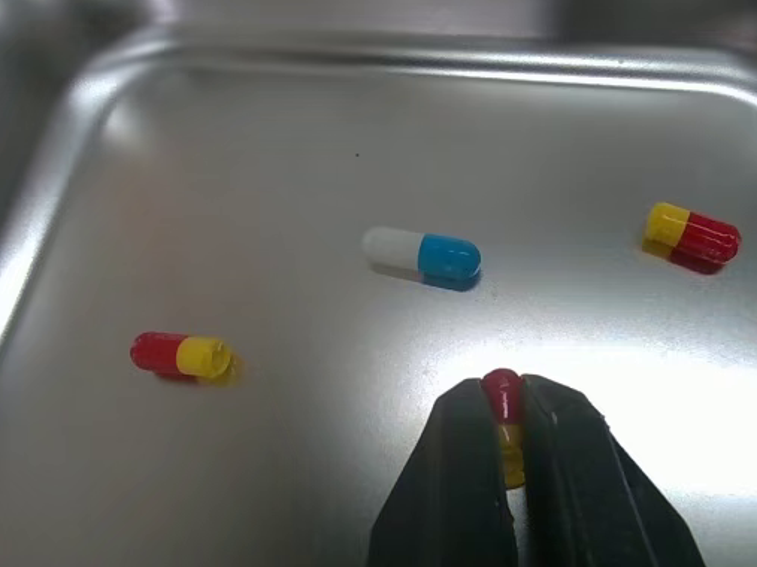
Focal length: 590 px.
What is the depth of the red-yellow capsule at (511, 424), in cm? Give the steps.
Physical span ≈ 2.0 cm
Edge pixels: (499, 369), (523, 476)
Span in the image = √((523 - 499)² + (476 - 369)²) = 110 px
Depth = focal length · physical span / span in the image = 590 · 2.0 / 110 = 10.7 cm
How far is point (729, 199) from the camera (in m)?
0.119
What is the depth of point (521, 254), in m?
0.121
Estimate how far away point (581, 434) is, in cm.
7.7
